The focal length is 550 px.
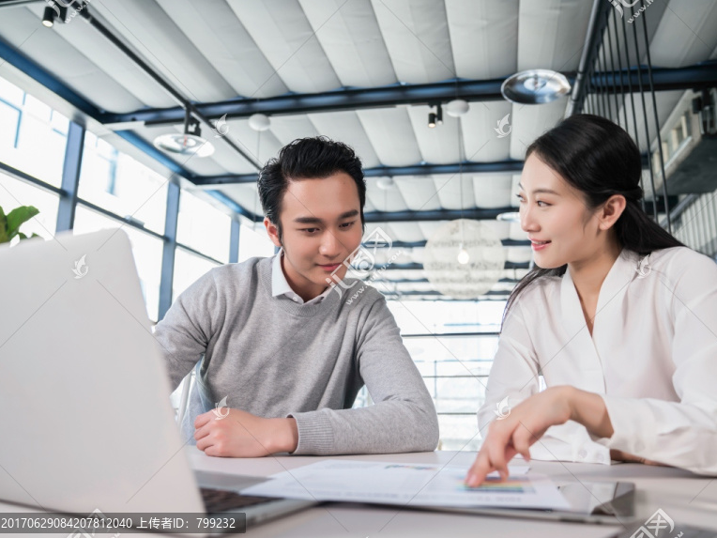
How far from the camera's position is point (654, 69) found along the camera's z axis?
3.59 meters

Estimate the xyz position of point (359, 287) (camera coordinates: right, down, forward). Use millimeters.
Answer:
(4, 52, 1538)

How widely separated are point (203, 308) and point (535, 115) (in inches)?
142

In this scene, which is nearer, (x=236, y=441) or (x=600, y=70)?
(x=236, y=441)

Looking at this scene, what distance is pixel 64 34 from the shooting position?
356cm

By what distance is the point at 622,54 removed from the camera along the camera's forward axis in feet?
11.1

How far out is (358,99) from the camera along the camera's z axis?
400 centimetres

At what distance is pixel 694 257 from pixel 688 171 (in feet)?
11.1

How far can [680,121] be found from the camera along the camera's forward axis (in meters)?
4.16

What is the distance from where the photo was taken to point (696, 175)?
13.4 feet

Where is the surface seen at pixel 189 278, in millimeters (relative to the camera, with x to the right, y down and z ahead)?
(-2020, 112, 6608)

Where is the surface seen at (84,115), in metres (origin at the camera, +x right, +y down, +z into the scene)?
(-2.19, -1.22, 4.43)

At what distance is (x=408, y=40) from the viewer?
3.41 metres

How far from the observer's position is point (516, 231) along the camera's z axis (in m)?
7.35

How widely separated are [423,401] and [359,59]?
3.02 meters

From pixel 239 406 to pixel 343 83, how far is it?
10.1 feet

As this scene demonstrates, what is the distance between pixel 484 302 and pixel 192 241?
634 centimetres

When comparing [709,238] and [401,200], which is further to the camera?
[401,200]

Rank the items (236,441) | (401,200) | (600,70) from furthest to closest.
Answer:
(401,200), (600,70), (236,441)

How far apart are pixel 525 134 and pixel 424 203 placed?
6.70ft

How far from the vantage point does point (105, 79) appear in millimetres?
4106

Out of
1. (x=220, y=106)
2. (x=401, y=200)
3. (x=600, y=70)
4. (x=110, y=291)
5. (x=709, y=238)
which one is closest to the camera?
(x=110, y=291)

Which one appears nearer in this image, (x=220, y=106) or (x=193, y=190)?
(x=220, y=106)
